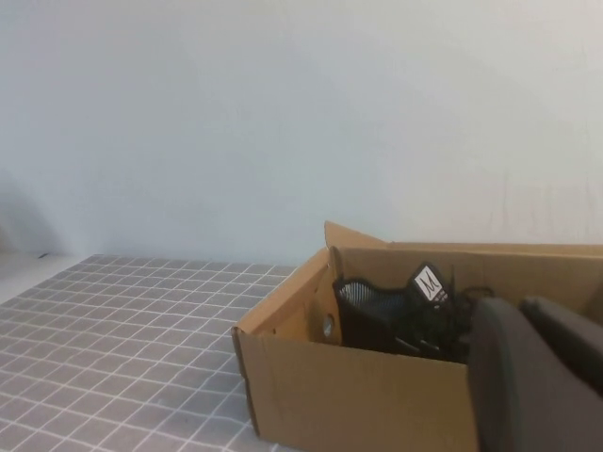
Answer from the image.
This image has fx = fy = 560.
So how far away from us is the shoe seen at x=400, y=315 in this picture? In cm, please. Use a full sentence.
Looking through the camera, the shoe seen at x=400, y=315 is about 58.2 cm away.
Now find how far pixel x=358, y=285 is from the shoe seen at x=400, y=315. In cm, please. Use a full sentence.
The distance separating the shoe seen at x=400, y=315 and pixel x=358, y=285 is roughly 6.7 cm.
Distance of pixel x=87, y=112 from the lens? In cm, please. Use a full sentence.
Pixel x=87, y=112 is at a depth of 103.2 cm.
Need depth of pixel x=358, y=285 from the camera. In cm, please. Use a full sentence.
Measured from the camera, pixel x=358, y=285 is 63.2 cm away.
